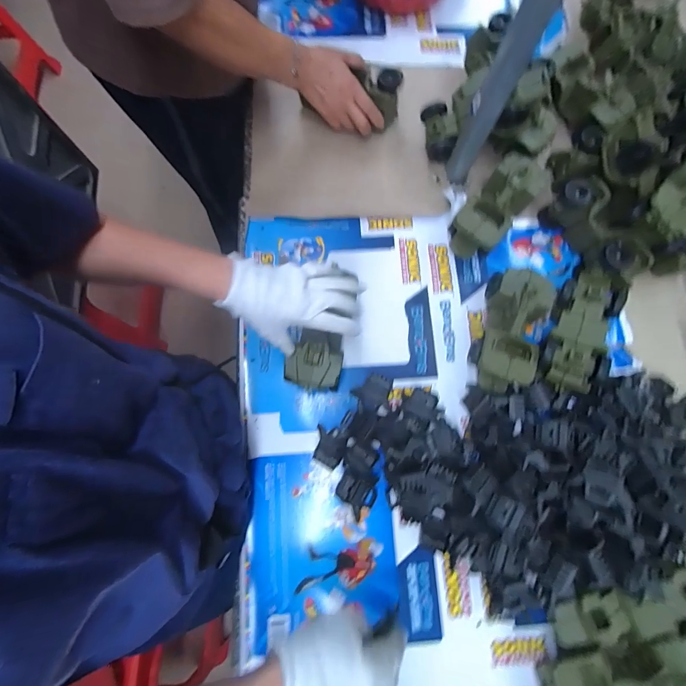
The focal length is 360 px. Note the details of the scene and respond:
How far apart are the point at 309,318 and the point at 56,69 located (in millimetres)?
1818

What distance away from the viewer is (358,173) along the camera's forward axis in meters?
0.66

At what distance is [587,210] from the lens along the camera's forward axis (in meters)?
0.56

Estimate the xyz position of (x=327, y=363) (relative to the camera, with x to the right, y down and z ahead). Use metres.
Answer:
(-0.021, 0.029, 0.487)

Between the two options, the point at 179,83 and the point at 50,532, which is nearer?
the point at 50,532

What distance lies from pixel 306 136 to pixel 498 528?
0.70 meters

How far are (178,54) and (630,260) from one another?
724 millimetres

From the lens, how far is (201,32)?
1.358 ft

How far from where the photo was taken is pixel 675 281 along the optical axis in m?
0.60

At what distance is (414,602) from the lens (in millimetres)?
482

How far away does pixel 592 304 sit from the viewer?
0.51 m

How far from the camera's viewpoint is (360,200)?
2.145 feet

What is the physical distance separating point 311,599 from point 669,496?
48.2 centimetres

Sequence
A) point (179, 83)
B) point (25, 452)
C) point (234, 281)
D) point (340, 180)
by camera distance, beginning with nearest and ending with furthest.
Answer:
point (25, 452) → point (234, 281) → point (179, 83) → point (340, 180)

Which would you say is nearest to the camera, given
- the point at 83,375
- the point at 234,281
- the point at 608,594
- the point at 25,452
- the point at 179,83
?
the point at 25,452

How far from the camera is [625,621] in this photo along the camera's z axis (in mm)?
430

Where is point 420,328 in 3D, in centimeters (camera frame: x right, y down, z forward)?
(12.4, -2.3, 56.7)

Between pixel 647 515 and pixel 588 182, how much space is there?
1.552ft

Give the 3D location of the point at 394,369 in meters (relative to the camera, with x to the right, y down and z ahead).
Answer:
(0.081, 0.041, 0.558)

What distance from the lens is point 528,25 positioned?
0.38 meters

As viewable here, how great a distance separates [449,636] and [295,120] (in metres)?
0.87

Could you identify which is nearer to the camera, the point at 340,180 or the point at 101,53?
the point at 101,53

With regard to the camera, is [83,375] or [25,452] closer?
[25,452]
